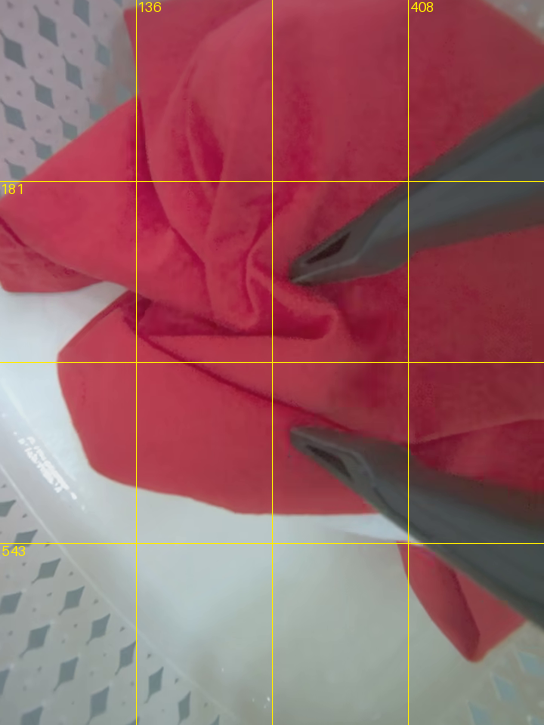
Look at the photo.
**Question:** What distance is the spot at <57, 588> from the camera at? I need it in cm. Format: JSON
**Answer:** {"result_cm": 12.8}

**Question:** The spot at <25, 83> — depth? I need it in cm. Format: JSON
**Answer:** {"result_cm": 11.1}

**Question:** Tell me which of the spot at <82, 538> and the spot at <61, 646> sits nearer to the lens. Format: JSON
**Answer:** {"result": "spot at <61, 646>"}

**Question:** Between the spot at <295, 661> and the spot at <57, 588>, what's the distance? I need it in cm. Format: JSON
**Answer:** {"result_cm": 9.2}

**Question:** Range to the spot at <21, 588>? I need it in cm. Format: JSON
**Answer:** {"result_cm": 11.9}

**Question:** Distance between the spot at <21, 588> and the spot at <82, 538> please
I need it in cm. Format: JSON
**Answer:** {"result_cm": 2.6}

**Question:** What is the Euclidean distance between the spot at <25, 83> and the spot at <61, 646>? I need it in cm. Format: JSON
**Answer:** {"result_cm": 17.8}

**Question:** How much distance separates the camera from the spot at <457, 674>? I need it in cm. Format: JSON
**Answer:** {"result_cm": 13.0}

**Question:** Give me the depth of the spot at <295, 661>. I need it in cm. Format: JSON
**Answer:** {"result_cm": 13.8}

